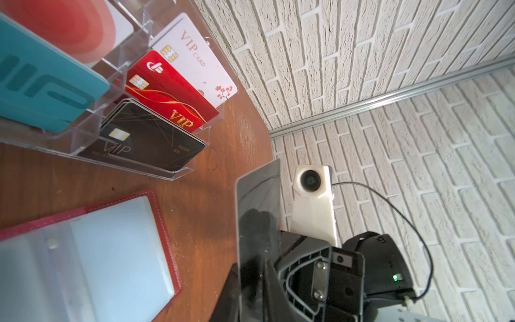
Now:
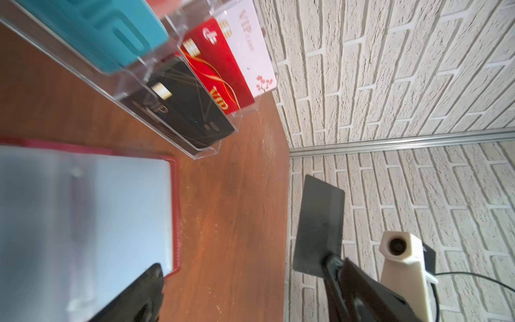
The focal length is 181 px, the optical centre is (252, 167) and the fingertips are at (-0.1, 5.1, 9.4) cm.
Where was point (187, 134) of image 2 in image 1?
[158, 163]
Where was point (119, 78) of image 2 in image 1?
[71, 135]
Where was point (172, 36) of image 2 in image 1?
[114, 79]
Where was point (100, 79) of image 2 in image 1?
[51, 142]
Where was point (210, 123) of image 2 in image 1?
[179, 147]
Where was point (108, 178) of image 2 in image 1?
[87, 236]
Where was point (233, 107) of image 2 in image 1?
[199, 122]
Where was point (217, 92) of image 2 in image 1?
[178, 114]
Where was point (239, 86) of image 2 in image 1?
[199, 103]
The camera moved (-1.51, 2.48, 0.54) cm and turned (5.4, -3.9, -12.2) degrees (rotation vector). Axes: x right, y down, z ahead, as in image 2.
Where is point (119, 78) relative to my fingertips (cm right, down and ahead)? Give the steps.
Same point in image 1: (71, 135)
Lens distortion: small, but non-square pixels can throw off triangulation
Depth ~ 12.9 cm
Right of the camera ~ -9.5 cm
Down from the camera ~ -6.0 cm
From the fingertips = (right, down, depth) - fingertips = (-9.5, -6.0, 12.9) - (-0.1, 5.1, 9.4) = (-9.4, -11.1, 3.5) cm
Would the fingertips close on that exact spot? no
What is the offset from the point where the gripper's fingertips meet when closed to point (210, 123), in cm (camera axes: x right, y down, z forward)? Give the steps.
Same point in image 1: (179, 147)
Lens distortion: small, but non-square pixels can throw off triangulation
Depth ~ 17.9 cm
Right of the camera ~ -4.2 cm
Down from the camera ~ -4.0 cm
From the fingertips = (right, down, depth) - fingertips = (-4.2, -4.0, 17.9) - (-0.1, 5.1, 9.4) = (-4.1, -9.1, 8.5) cm
Would the fingertips close on that exact spot? no
